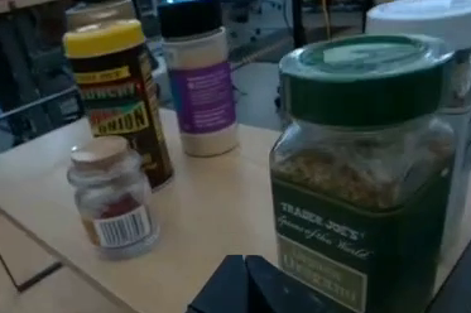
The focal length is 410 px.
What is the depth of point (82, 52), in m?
0.236
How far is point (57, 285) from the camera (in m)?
0.447
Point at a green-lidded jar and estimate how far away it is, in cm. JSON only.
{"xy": [363, 150], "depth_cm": 10.5}
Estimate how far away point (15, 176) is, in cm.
34.6
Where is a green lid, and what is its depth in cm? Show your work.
Location: (366, 80)
Edges: (283, 81), (447, 81)
Size in pixels = 447 − 283 = 164 px
True size ≈ 4.0 cm
Distance = focal length × true size / size in pixels = 410 × 4.0 / 164 = 10.0 cm
